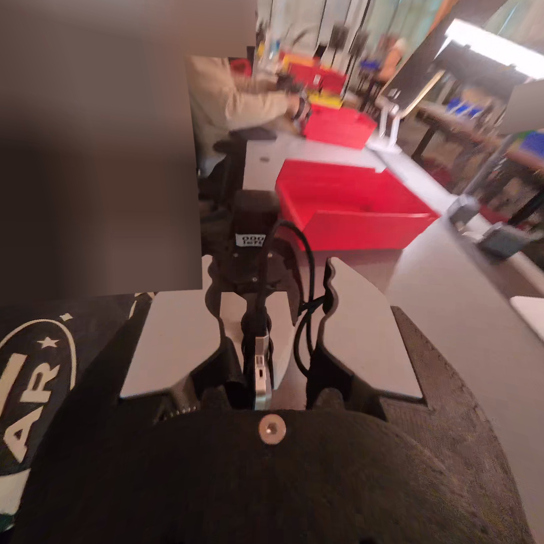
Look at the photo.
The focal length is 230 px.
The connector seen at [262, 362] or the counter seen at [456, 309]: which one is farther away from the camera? The counter
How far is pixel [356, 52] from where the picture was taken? 350.7 cm
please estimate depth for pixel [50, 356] 16.8 cm
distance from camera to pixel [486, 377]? 34.6 cm
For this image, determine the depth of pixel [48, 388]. 16.0 cm
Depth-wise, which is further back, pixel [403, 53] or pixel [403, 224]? Pixel [403, 53]
